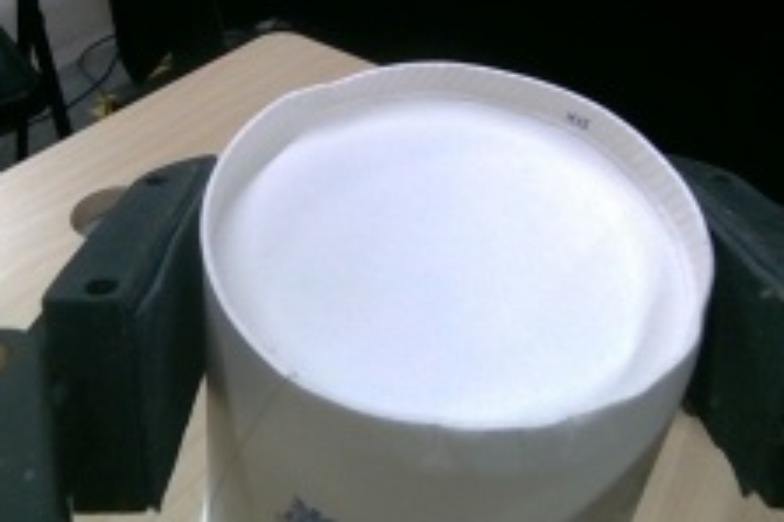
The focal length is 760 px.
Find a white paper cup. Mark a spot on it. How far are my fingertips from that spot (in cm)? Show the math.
Where the fingertips would meet: at (426, 205), depth ≈ 11.2 cm
White paper cup: at (456, 253), depth ≈ 8.3 cm
Forward = object depth - fingertip depth = 8.3 - 11.2 = -2.9 cm
Right of the fingertips ≈ 0.1 cm
Down from the fingertips ≈ 0.4 cm
Distance = √(forward² + right² + down²) = √((-2.9)² + 0.1² + 0.4²) = 2.9 cm
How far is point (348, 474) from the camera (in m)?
0.070
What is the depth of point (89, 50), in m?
1.881
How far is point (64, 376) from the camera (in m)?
0.071
